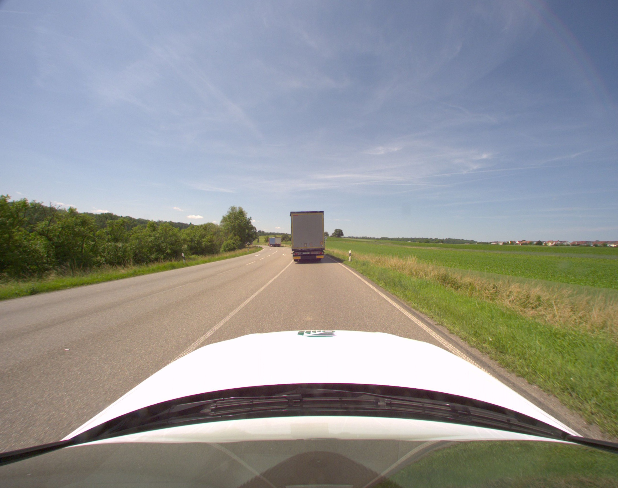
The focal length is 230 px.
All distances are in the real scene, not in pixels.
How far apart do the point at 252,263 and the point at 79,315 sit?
13.7 m

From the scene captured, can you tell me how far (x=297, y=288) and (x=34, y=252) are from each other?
20.5 m

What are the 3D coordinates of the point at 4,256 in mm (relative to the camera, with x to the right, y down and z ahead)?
(-18671, 815, 13962)

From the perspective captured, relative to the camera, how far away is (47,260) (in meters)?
16.1

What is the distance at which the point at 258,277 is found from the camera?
1062cm

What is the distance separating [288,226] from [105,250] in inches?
697

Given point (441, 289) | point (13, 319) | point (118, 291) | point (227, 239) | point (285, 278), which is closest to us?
point (13, 319)

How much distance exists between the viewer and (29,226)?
15.4 m

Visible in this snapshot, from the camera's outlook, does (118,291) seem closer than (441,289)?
No

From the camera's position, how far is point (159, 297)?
6901 millimetres

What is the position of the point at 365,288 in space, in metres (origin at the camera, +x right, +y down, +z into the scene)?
(1.77, 1.52, 7.80)

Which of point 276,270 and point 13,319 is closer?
point 13,319

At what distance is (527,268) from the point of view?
28034 millimetres

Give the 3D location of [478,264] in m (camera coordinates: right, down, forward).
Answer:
(23.67, 3.09, 33.22)

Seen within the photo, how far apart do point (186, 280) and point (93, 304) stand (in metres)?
4.09

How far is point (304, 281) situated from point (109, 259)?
64.8 feet

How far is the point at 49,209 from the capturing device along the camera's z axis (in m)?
15.8

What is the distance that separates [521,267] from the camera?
2944cm

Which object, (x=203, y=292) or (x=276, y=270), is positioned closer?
(x=203, y=292)

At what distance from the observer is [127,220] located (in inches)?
849

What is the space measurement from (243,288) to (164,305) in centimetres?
257

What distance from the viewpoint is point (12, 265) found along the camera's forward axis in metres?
14.2

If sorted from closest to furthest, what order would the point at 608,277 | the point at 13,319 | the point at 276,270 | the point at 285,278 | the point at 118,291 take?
the point at 13,319, the point at 118,291, the point at 285,278, the point at 276,270, the point at 608,277
